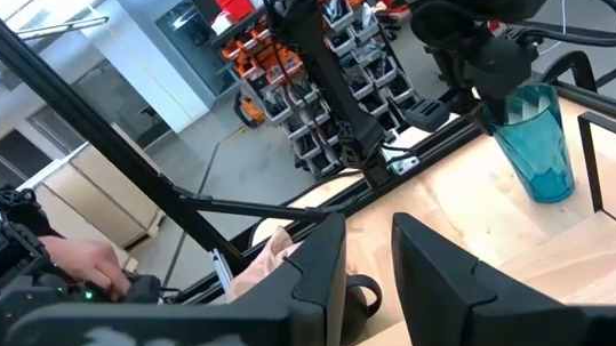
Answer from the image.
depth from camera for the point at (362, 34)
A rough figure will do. 2.1 metres
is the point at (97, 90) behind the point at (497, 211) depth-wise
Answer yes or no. Yes
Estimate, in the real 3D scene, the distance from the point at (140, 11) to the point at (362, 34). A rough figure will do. 4.0 metres
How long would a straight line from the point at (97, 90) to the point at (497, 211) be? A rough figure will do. 5.7 metres
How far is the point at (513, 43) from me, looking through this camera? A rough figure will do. 0.4 metres
